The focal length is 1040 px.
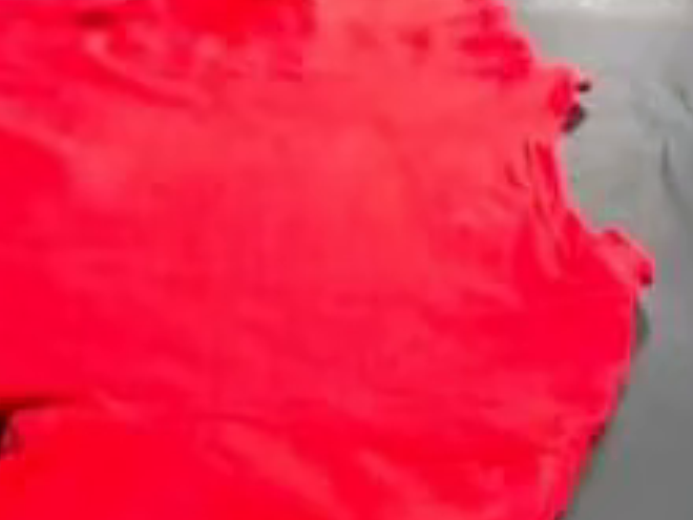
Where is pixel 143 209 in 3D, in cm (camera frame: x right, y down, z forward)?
(-8.0, -1.9, 41.3)

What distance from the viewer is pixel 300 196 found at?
0.42 metres

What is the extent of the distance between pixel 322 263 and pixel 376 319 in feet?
0.13

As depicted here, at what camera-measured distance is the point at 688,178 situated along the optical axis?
0.45m

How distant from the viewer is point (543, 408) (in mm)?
306

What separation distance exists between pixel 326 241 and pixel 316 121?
10.5 centimetres

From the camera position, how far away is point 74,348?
33.3 cm

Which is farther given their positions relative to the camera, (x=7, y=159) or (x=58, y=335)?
(x=7, y=159)

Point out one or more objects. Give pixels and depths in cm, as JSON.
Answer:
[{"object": "shirt", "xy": [143, 222], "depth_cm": 40.5}]

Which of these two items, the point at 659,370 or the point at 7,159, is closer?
the point at 659,370

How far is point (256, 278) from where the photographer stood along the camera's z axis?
0.37m

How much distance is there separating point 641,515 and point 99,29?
420 millimetres

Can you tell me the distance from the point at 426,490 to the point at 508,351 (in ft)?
0.26

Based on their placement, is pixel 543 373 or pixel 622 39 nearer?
pixel 543 373

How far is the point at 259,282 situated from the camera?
369 mm

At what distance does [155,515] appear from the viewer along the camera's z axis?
0.25m

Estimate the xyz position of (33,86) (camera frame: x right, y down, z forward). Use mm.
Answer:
(-155, -84, 522)

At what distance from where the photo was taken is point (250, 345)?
336mm
